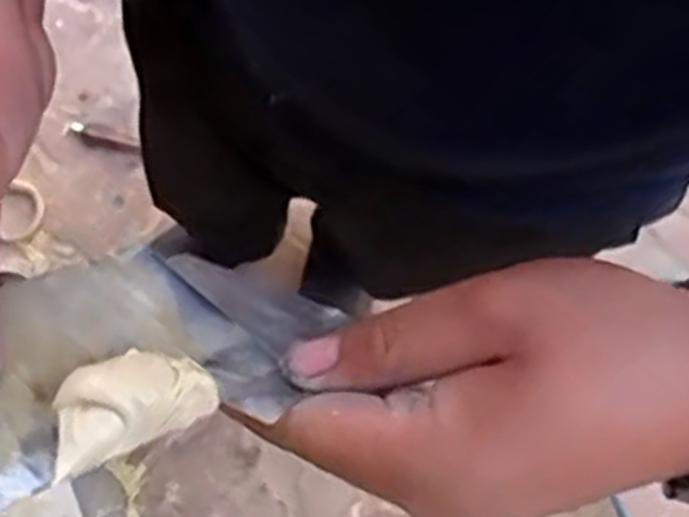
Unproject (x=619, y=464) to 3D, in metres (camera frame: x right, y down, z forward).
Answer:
(0.081, 0.061, 0.317)

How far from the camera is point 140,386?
28.6cm

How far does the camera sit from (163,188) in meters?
0.95

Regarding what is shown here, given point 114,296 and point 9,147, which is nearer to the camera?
point 9,147

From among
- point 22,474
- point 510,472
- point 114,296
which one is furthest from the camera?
point 114,296

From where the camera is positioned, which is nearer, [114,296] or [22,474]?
[22,474]

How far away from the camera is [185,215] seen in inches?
38.52

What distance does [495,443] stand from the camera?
0.29 metres

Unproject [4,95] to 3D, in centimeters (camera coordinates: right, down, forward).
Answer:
(-10.1, -4.8, 30.1)

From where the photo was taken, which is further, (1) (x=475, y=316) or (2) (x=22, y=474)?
(1) (x=475, y=316)

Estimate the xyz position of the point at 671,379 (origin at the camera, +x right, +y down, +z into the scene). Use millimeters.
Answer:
(92, 35, 305)

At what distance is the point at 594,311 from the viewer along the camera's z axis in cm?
30.1

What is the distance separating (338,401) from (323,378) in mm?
15

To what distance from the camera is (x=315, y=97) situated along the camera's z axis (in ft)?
1.66

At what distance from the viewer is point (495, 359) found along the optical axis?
30.1 cm

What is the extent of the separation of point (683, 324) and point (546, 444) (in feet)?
0.17

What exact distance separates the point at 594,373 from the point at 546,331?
0.02 m

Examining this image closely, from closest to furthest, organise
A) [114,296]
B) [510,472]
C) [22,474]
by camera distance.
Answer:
[22,474] → [510,472] → [114,296]

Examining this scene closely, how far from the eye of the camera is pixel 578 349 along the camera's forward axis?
0.971ft

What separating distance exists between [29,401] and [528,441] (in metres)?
0.14

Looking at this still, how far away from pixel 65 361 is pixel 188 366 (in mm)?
41

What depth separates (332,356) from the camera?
32.5 cm

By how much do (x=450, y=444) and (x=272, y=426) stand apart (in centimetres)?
5.3
